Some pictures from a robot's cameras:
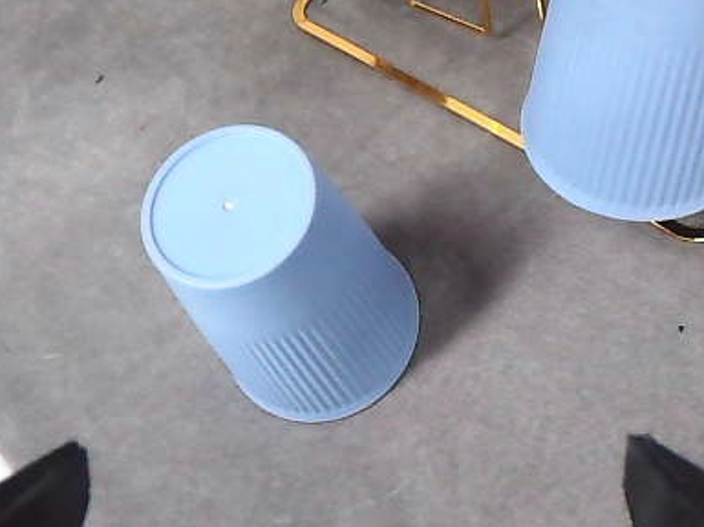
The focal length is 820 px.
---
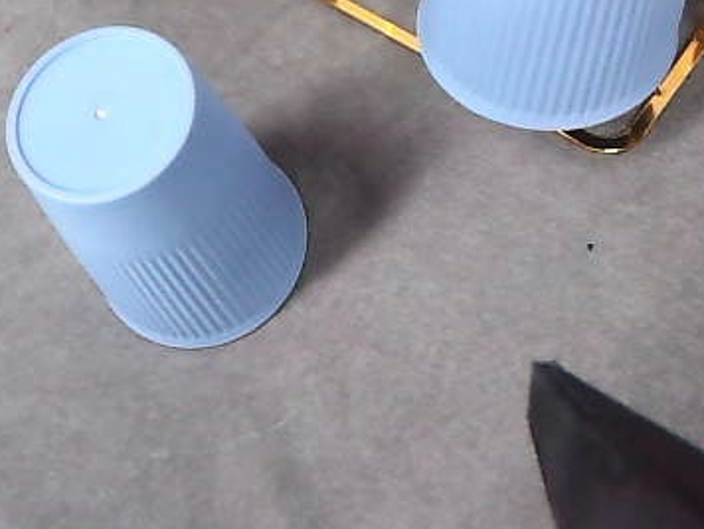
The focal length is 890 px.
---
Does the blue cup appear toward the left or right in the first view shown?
right
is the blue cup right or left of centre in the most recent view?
right
